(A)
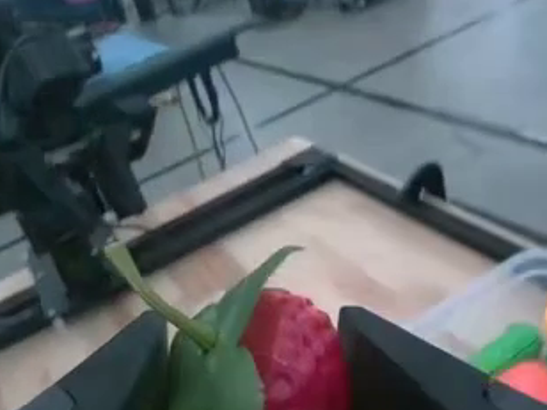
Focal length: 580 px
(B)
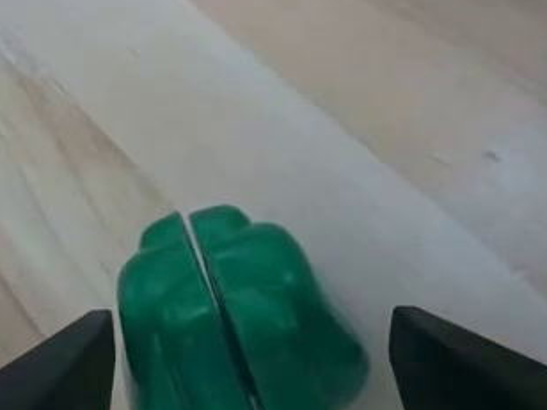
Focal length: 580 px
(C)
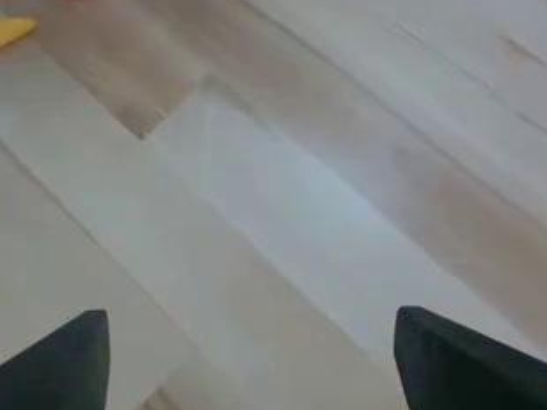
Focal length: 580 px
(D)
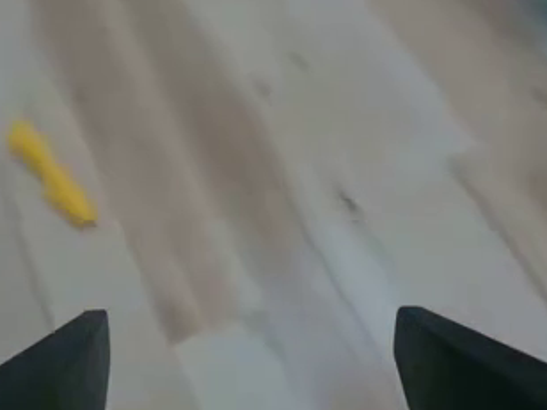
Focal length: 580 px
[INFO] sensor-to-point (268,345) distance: 249 millimetres
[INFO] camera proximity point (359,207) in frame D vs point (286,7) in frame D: point (359,207) in frame D
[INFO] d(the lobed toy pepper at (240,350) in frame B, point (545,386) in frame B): 42 millimetres
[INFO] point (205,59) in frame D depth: 311 millimetres
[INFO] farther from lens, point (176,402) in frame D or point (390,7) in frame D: point (390,7) in frame D
